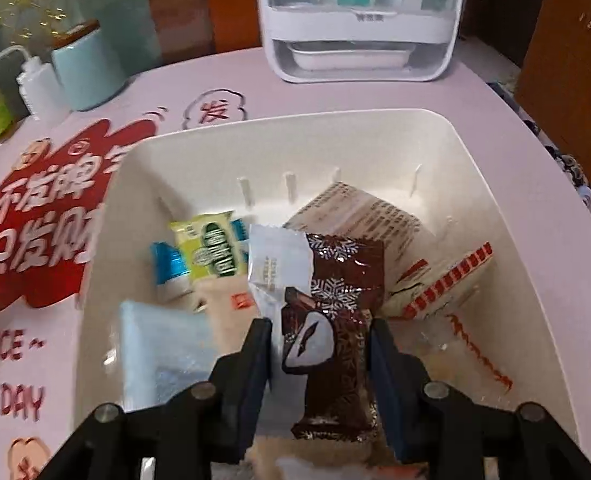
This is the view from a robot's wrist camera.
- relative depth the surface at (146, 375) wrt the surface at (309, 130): -91 millimeters
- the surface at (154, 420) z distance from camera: 69 millimeters
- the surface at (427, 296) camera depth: 164 millimeters
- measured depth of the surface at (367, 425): 97 millimeters
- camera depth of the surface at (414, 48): 363 millimeters
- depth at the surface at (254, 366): 89 millimeters
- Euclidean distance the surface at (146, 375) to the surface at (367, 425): 107 millimeters
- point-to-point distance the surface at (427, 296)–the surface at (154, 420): 143 millimeters
